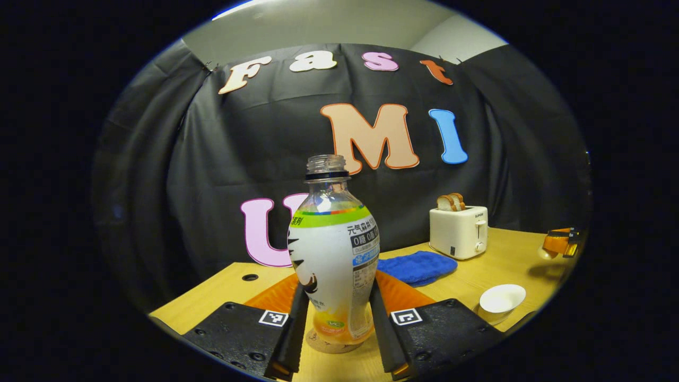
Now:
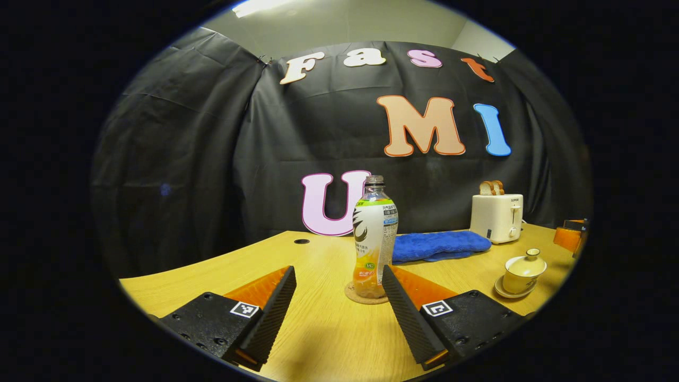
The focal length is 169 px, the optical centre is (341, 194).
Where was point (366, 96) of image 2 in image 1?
[309, 105]
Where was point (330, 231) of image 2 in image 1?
[279, 262]
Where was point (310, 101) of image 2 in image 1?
[246, 114]
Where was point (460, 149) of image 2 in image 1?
[414, 161]
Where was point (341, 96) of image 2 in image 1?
[281, 107]
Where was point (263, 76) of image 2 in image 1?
[204, 85]
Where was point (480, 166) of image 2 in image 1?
[435, 177]
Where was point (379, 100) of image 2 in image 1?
[323, 109]
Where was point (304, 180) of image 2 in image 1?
[243, 207]
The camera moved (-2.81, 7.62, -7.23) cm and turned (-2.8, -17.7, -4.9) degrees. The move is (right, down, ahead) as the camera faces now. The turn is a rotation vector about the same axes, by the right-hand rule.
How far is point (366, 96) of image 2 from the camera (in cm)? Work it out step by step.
In image 1: (309, 105)
Lens distortion: too large to triangulate
Estimated depth ≈ 68.2 cm
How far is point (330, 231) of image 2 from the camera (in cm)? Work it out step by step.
In image 1: (279, 262)
Lens distortion: too large to triangulate
Estimated depth ≈ 69.9 cm
